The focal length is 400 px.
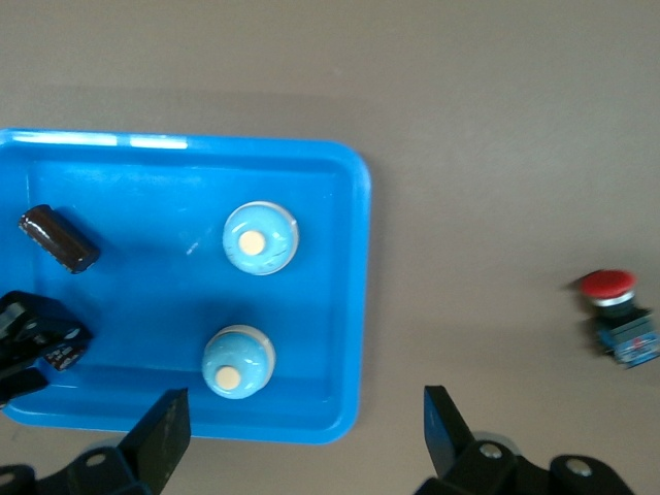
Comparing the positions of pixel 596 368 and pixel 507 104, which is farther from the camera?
pixel 596 368

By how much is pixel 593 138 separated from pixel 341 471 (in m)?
0.38

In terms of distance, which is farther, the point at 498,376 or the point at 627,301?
the point at 498,376

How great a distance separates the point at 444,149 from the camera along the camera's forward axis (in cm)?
34.2

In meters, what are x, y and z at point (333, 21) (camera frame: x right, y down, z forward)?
(0.001, -0.190, 0.330)

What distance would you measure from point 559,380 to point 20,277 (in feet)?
1.67

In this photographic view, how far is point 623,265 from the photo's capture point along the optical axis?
35.1 cm

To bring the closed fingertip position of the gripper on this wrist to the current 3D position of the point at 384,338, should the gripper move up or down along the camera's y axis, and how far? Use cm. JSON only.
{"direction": "down", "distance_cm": 2.3}

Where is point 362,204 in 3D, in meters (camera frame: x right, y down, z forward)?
(0.024, -0.036, 0.320)

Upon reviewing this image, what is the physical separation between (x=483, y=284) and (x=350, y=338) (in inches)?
5.12

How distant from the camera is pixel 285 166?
13.37 inches

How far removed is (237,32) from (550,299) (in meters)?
0.36

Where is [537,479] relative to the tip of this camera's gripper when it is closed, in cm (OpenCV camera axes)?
(6.3, -0.2, -6.4)

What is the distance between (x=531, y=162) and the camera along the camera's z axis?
13.42 inches

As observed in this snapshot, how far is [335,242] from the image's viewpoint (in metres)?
0.35

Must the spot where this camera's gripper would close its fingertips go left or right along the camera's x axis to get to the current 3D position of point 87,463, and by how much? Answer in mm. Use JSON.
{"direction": "left", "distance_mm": 52}

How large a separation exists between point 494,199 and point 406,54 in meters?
0.14

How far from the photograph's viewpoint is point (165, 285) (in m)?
0.37

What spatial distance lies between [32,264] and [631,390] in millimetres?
568

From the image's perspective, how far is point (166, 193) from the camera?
0.36 meters

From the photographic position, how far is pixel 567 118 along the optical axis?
335mm

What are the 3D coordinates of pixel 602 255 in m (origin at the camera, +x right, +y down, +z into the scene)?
(0.239, 0.005, 0.350)

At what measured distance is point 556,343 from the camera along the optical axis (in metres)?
0.36

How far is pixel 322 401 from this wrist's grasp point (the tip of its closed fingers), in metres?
0.22

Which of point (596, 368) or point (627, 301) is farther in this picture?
point (596, 368)
